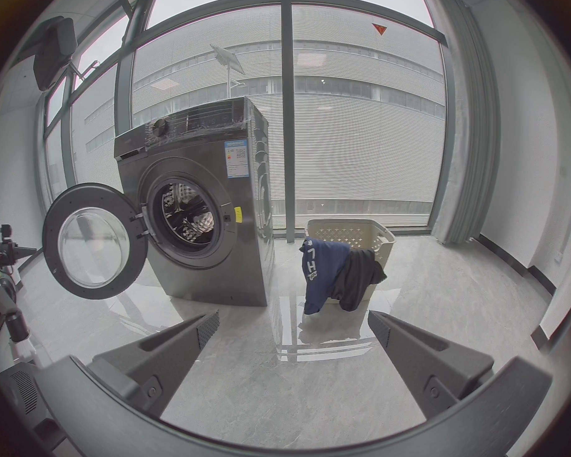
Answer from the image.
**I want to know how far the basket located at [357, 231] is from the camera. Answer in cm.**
81.9 cm

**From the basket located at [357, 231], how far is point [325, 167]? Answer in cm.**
62.8 cm

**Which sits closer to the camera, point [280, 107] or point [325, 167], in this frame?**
Point [280, 107]

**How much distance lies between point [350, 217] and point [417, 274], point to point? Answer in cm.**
71.6 cm

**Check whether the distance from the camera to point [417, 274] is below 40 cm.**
No

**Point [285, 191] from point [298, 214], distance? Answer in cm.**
30.6 cm

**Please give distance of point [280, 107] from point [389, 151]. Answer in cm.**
92.4 cm

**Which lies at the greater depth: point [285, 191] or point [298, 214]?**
Point [298, 214]

